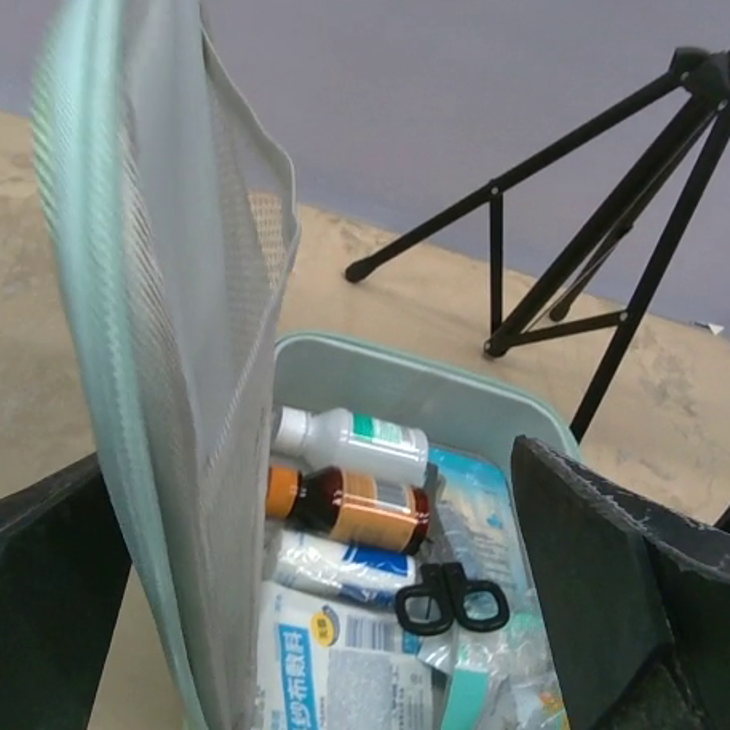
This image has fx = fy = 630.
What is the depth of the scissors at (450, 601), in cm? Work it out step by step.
Actual span: about 3.4 cm
Edges: (449, 562), (452, 623)
Apparent span = sqrt((452 - 449)^2 + (623 - 562)^2) = 61 px
Distance = focal length * actual span / apparent span = 630 * 3.4 / 61 = 35.1 cm
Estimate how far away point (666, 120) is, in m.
0.642
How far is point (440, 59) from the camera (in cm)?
58.3
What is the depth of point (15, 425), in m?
0.356
